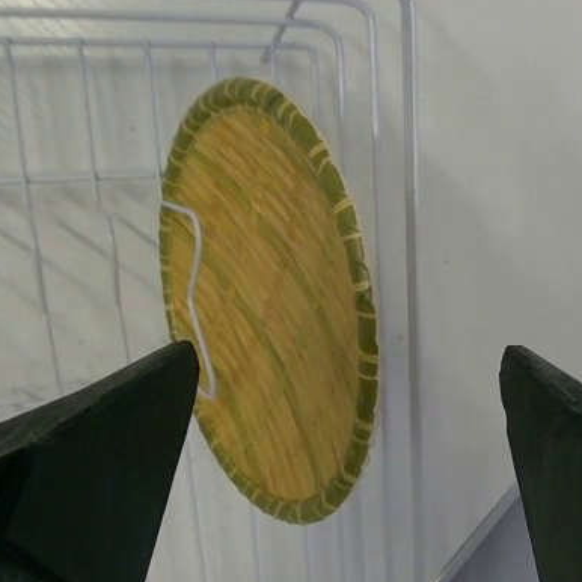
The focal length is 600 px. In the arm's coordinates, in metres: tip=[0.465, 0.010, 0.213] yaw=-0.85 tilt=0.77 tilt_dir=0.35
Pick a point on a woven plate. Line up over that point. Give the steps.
Woven plate: at (273, 300)
Where the gripper would land: (291, 301)
Gap right in the picture ≈ -0.003 m
Gap up in the picture ≈ -0.002 m
Picture right, in the arm's axes = (cos(yaw), sin(yaw)) = (cos(-0.85), sin(-0.85)) = (0.660, -0.751)
Picture up, in the arm's axes = (-sin(yaw), cos(yaw)) = (0.751, 0.660)
Move = gap right × picture right + gap up × picture up = -0.003 × (0.660, -0.751) + (-0.002) × (0.751, 0.660) = (-0.003, 0.001) m
Goal = tip + move = (0.465, 0.010) + (-0.003, 0.001) = (0.462, 0.011) m
Distance to move = √((-0.003)² + 0.001²) = 0.003 m
Already lined up (within 0.02 m)? 0.003 < 0.02, so yes
